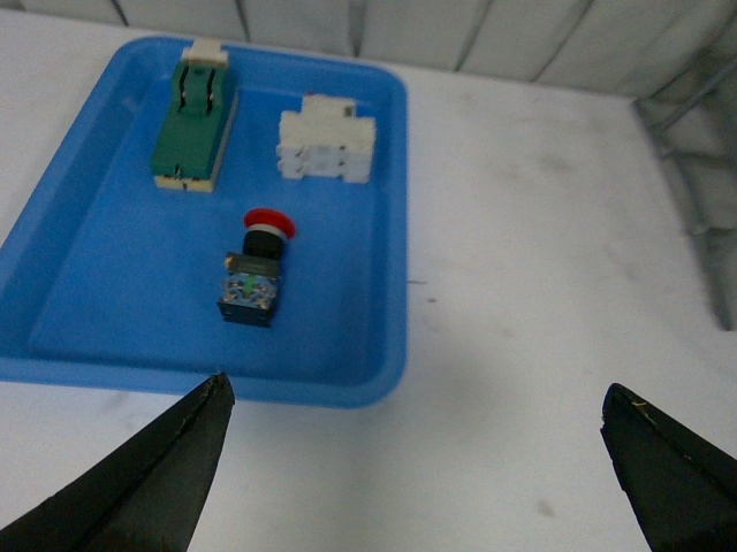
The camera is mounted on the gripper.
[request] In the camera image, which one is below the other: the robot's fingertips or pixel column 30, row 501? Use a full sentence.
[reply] Pixel column 30, row 501 appears below the robot's fingertips in the camera image.
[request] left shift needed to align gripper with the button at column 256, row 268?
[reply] yes
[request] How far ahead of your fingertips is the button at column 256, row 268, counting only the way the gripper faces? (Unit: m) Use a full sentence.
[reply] Looking down the gripper's axis, the fingertips are behind the button at column 256, row 268 by 0.187m.
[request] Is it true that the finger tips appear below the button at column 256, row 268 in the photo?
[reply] Yes.
